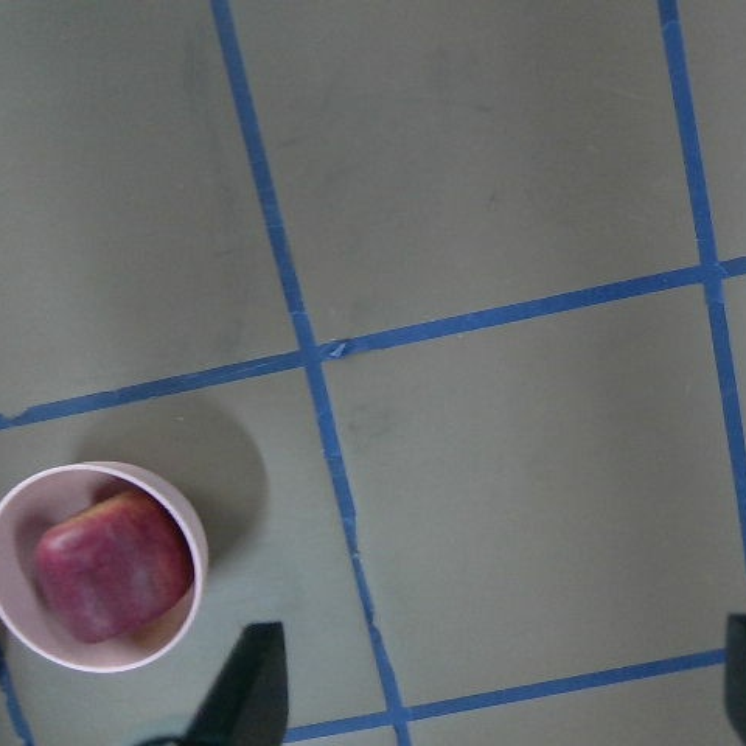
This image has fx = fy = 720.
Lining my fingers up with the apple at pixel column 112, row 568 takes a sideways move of 7 inches left.
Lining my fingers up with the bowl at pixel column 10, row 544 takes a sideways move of 10 inches left.
